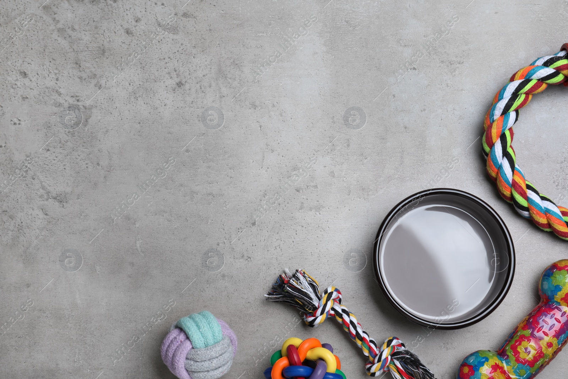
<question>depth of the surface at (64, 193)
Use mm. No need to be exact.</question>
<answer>452 millimeters</answer>
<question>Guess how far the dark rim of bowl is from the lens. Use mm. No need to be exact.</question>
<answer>394 millimeters</answer>
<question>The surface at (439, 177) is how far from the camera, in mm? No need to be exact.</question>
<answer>458 millimeters</answer>
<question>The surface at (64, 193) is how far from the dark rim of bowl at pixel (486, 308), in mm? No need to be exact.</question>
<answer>443 millimeters</answer>
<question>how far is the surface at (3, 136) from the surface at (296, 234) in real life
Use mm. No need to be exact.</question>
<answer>334 millimeters</answer>
